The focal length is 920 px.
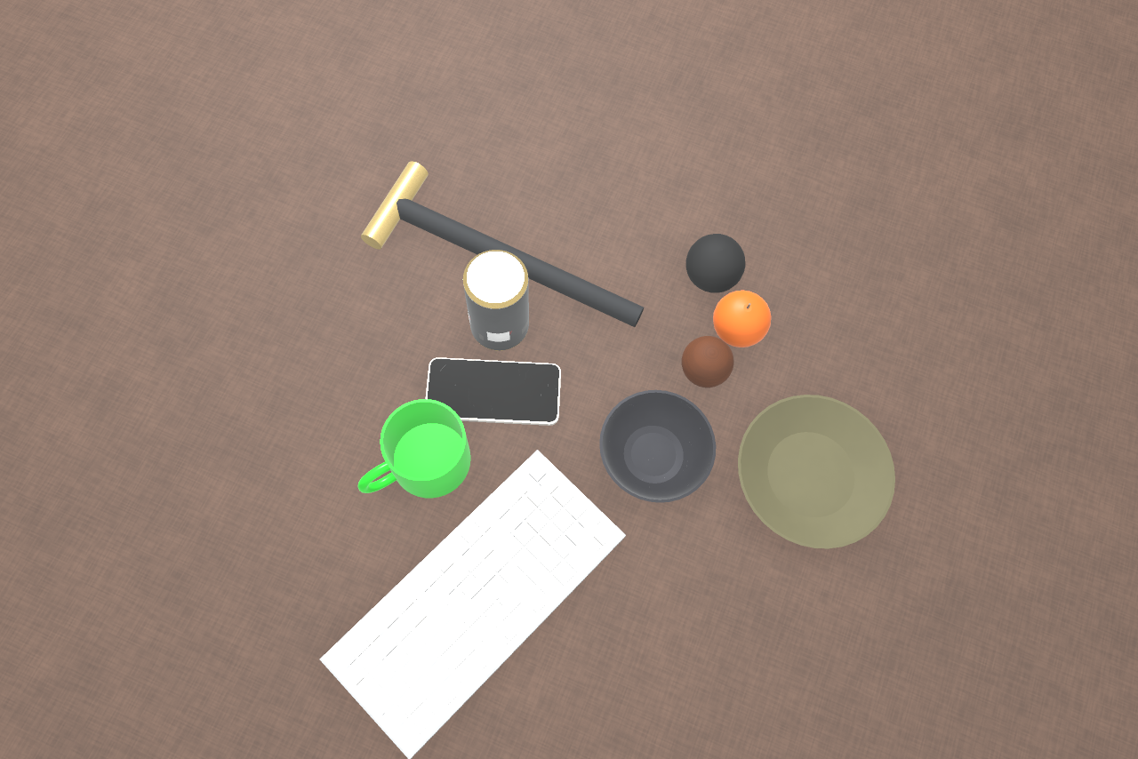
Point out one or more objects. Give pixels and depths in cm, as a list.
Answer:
- ball (708, 362): 97.3 cm
- phone (496, 390): 100.2 cm

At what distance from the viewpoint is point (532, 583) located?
3.042ft

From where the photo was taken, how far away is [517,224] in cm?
108.3

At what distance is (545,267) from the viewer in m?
1.036

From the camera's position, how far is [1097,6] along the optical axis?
1226 mm

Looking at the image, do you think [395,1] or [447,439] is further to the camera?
[395,1]

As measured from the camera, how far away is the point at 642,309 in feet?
3.366

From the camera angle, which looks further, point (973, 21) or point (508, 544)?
point (973, 21)

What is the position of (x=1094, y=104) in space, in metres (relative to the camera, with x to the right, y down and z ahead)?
(0.672, -0.352, 1.172)

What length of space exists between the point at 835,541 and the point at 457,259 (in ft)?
1.709

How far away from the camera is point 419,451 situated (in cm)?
98.0

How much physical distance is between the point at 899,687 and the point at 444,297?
635 millimetres

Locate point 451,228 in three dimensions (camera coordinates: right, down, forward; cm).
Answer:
(-13.5, -17.3, 104.9)

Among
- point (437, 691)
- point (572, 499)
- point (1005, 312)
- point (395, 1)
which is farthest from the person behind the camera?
point (395, 1)

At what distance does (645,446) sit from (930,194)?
0.483 meters

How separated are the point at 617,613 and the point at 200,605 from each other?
0.420 meters

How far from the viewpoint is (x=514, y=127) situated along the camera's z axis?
1.129m

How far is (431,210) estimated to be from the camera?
106.3 centimetres
